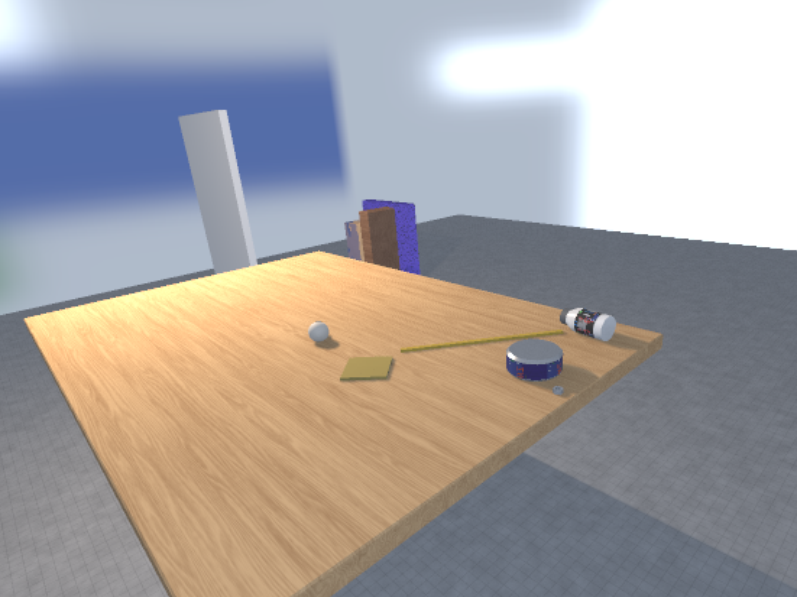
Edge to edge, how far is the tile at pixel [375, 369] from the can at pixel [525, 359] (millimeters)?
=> 185
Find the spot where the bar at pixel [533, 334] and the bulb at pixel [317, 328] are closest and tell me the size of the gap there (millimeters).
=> 149
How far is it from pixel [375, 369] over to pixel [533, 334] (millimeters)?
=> 287
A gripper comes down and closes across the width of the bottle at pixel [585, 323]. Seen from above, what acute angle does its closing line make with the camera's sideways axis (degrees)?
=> 32
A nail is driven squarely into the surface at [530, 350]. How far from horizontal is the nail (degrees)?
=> 90
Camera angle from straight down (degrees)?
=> 72
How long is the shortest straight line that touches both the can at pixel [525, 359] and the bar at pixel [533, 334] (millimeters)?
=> 78
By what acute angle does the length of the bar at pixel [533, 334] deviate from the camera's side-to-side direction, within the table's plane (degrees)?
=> 4
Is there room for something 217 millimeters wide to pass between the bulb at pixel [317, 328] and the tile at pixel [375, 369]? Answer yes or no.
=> no
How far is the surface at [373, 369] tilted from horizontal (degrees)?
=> 1
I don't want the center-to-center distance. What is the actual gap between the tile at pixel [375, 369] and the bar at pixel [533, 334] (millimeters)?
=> 25
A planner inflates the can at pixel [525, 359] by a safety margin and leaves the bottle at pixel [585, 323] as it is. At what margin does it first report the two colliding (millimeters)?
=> 104
